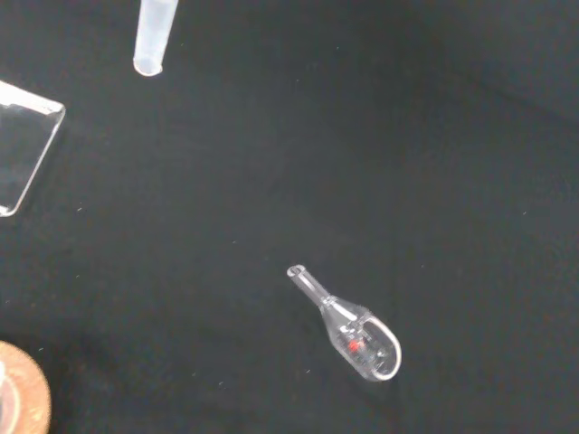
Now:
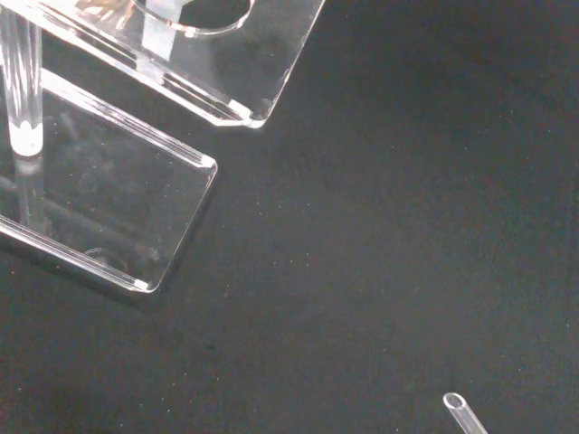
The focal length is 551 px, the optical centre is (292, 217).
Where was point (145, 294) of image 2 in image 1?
[5, 217]
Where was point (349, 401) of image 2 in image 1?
[202, 285]
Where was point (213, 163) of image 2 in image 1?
[61, 107]
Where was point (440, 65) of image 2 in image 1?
[270, 21]
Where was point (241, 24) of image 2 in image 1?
out of view
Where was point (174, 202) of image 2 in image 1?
[25, 141]
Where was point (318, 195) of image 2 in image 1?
[163, 129]
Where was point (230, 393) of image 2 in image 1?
[90, 286]
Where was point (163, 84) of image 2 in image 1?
out of view
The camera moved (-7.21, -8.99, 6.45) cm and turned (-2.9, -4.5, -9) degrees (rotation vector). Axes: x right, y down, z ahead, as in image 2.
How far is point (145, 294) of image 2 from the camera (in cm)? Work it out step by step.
Same point in image 1: (5, 217)
Lens distortion: small
Without the rotation = (5, 217) rotated by (2.9, 4.5, 9) degrees = (62, 150)
Shift in y = 150 - 294 = -144 px
Pixels from centre = 150 - 217 = -67 px
Depth = (focal length * move down - pixels from centre * move ahead) / shift = (551 * (-8.99) - (-67) * 6.45) / (-144) = (-4953.49 - (-432.15)) / (-144) = -4521.34 / (-144) = 31.4 cm
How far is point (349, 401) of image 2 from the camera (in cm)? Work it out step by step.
Same point in image 1: (202, 285)
Lens distortion: small
Without the rotation = (202, 285) rotated by (2.9, 4.5, 9) degrees = (239, 245)
Shift in y = 245 - 401 = -156 px
Pixels from centre = 245 - 217 = 28 px
Depth = (focal length * move down - pixels from centre * move ahead) / shift = (551 * (-8.99) - 28 * 6.45) / (-156) = (-4953.49 - 180.6) / (-156) = -5134.09 / (-156) = 32.9 cm
